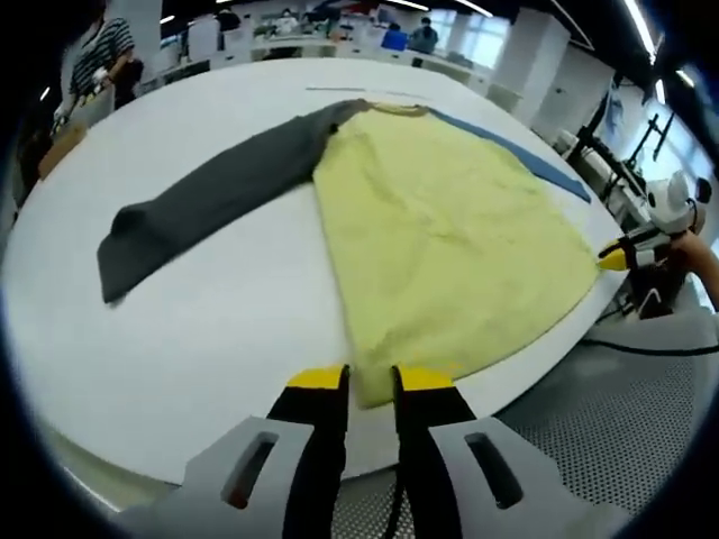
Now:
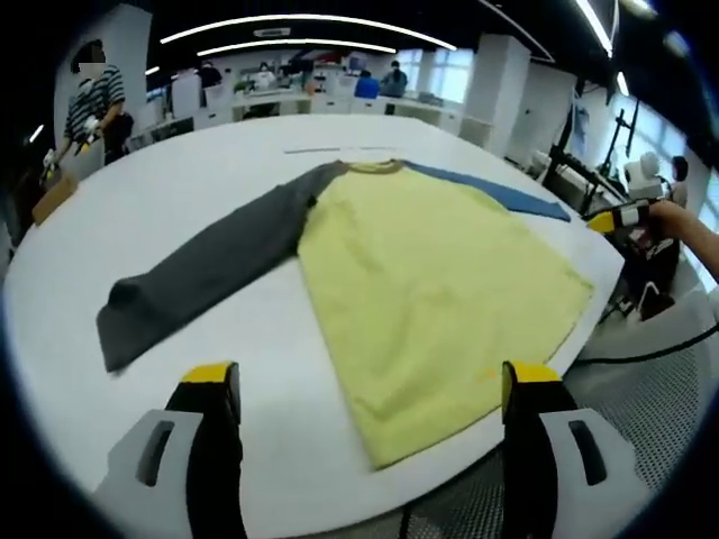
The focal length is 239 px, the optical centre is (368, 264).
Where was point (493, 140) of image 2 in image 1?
[521, 110]
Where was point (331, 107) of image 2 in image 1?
[357, 54]
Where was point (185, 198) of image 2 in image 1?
[199, 129]
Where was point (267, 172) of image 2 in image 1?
[287, 105]
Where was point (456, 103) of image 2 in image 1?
[487, 68]
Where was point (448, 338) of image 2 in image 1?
[461, 281]
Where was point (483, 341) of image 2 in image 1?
[495, 291]
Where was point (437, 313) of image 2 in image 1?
[452, 254]
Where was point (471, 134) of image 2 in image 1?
[499, 98]
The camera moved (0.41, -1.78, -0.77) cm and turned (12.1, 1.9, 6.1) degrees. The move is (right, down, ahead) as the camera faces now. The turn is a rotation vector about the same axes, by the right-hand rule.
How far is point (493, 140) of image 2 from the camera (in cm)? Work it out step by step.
In image 1: (521, 110)
Lens distortion: too large to triangulate
Depth ≈ 341.5 cm
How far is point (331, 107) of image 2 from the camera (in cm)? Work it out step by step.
In image 1: (357, 54)
Lens distortion: too large to triangulate
Depth ≈ 196.9 cm
